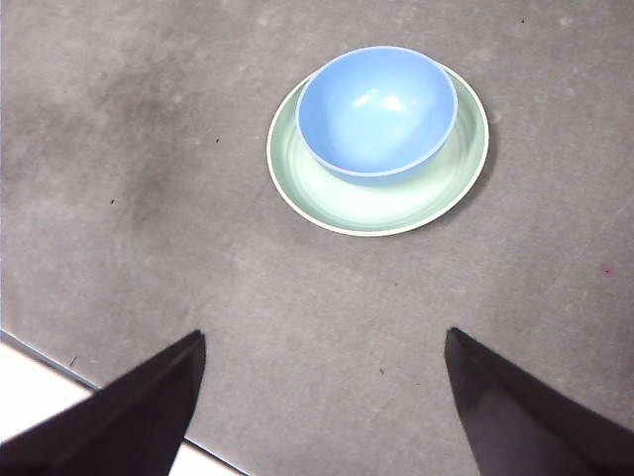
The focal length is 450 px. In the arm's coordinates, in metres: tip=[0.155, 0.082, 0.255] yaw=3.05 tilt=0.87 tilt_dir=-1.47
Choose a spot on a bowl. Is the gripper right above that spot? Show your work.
Bowl: at (374, 113)
Going straight down, the gripper lands at: (392, 424)
Offset right in the picture ~ 0.001 m
Offset up in the picture ~ 0.284 m
Picture right, in the arm's axes = (cos(yaw), sin(yaw)) = (cos(3.05), sin(3.05)) = (-0.996, 0.091)
Picture up, in the arm's axes = (-sin(yaw), cos(yaw)) = (-0.091, -0.996)
Move = offset right * picture right + offset up * picture up = 0.001 * (-0.996, 0.091) + 0.284 * (-0.091, -0.996) = (-0.027, -0.283) m
Target = tip + move = (0.155, 0.082) + (-0.027, -0.283) = (0.128, -0.201) m
Length of the move = sqrt((-0.027)**2 + (-0.283)**2) = 0.284 m
Lined up (within 0.02 m)? 0.284 >= 0.02, so no
